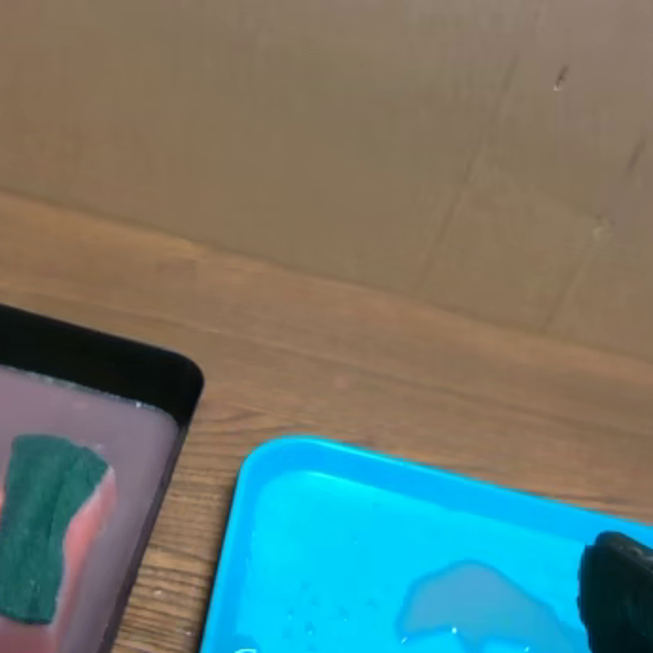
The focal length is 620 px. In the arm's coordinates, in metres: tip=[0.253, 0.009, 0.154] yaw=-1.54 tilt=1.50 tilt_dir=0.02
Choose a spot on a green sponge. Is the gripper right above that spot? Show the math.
Green sponge: pixel (57, 470)
Where the gripper would land: below the image
Gap right in the image ≈ -0.065 m
Gap up in the image ≈ 0.138 m
Image right, in the arm's axes = (cos(yaw), sin(yaw)) = (cos(-1.54), sin(-1.54)) = (0.031, -1.000)
Image up, in the arm's axes = (-sin(yaw), cos(yaw)) = (1.000, 0.031)
Move = gap right × image right + gap up × image up = -0.065 × (0.031, -1.000) + 0.138 × (1.000, 0.031) = (0.136, 0.069) m
New position = tip + move = (0.253, 0.009) + (0.136, 0.069) = (0.389, 0.078) m
Distance to move = √(0.136² + 0.069²) = 0.153 m
Lined up (within 0.02 m)? 0.153 ≥ 0.02, so no
